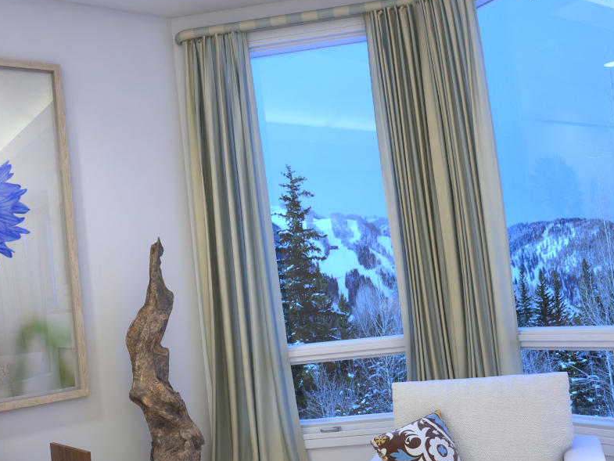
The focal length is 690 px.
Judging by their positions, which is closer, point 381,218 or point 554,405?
point 554,405

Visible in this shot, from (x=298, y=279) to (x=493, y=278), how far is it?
96cm

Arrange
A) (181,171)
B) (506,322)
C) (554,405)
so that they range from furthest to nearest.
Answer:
(181,171) → (506,322) → (554,405)

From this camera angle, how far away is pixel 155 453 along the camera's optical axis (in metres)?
2.95

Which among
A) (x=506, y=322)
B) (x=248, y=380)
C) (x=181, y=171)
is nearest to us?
(x=506, y=322)

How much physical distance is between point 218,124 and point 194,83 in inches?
9.2

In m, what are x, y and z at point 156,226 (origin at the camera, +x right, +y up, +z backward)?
(-0.72, 0.02, -3.31)

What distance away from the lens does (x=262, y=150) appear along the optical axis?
3381mm

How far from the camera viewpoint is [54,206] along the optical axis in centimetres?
303

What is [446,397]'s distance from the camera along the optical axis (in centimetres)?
247

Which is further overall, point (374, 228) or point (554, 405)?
point (374, 228)

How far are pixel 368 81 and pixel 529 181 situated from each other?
0.95 meters

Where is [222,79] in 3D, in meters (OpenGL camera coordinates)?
(-0.41, 0.73, -3.38)

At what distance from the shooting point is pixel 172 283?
10.9 feet

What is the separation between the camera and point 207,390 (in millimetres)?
3347

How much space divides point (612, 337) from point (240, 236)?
1696 millimetres

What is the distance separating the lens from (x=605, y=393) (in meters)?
2.63

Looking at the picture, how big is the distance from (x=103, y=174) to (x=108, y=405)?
1.04 meters

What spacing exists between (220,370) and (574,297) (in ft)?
5.40

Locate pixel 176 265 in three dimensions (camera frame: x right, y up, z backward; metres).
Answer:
(-0.63, -0.17, -3.34)

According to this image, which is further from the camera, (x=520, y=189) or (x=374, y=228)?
(x=374, y=228)

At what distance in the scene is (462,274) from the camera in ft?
10.2

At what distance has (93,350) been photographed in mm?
3055
